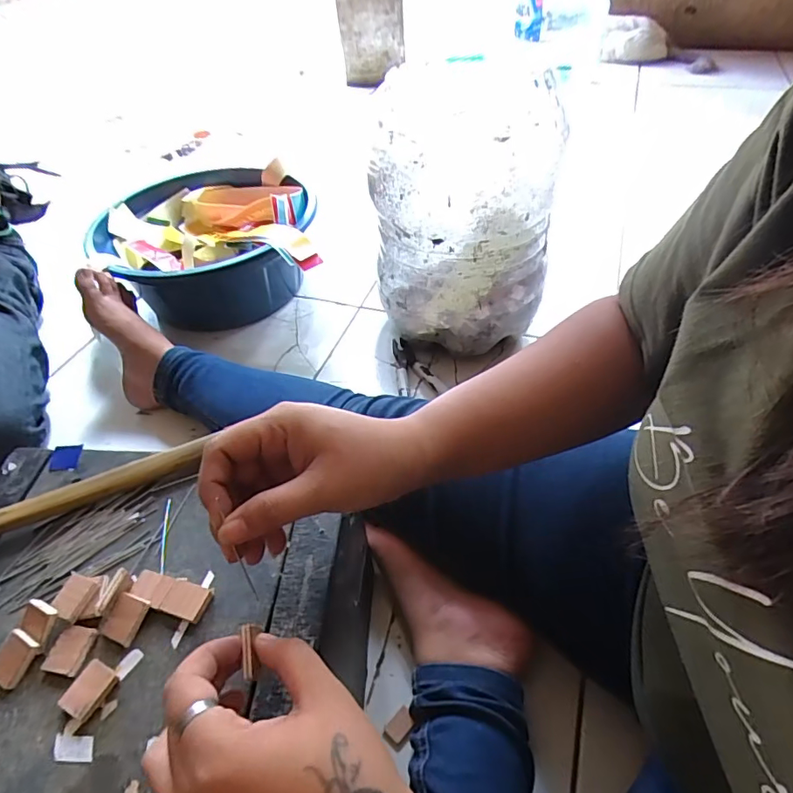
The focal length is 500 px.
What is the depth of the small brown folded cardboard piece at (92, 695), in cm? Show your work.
Edge pixels: (108, 666), (68, 716)
Actual size ≈ 3.5 cm
Size in pixels = √((108 − 68)² + (716 − 666)²) = 64 px
Depth = focal length × actual size ÷ size in pixels = 500 × 3.5 ÷ 64 = 27.3 cm
